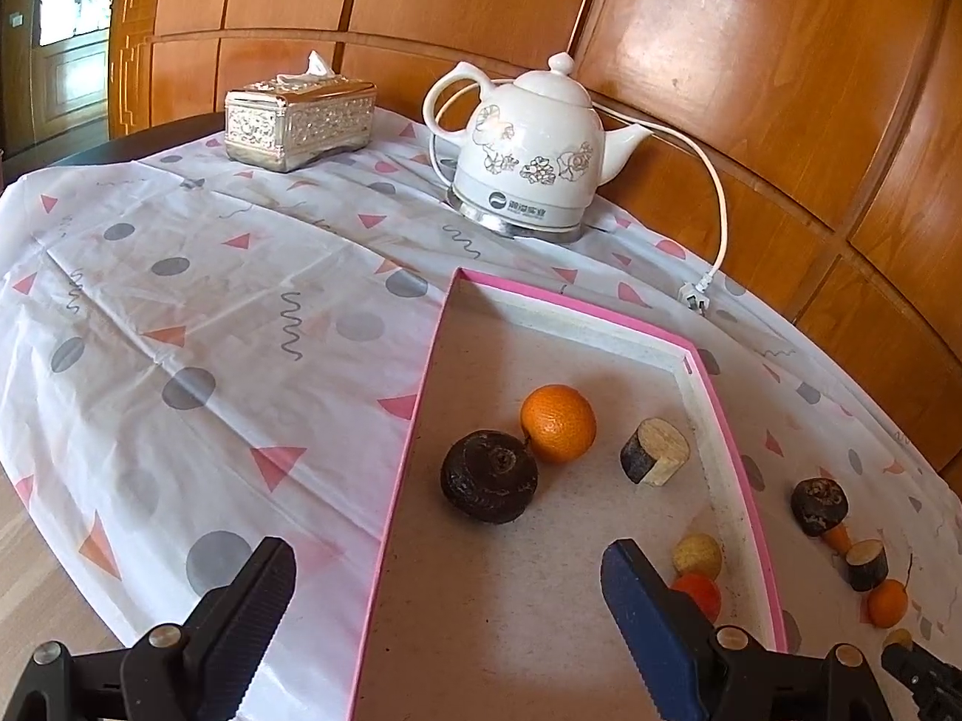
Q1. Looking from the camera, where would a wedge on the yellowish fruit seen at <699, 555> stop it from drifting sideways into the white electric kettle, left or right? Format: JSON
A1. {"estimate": "left"}

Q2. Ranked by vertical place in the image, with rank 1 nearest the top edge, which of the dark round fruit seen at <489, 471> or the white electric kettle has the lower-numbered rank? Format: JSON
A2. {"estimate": "the white electric kettle"}

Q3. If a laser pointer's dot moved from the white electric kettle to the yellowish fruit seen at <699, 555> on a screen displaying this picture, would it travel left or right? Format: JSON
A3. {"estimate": "right"}

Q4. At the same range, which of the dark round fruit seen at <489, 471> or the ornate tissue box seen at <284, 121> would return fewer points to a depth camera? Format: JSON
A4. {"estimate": "the dark round fruit"}

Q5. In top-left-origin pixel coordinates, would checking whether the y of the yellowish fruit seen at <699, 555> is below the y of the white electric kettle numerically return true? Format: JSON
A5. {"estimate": "no"}

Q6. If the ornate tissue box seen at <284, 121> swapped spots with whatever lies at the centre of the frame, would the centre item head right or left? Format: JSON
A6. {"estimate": "left"}

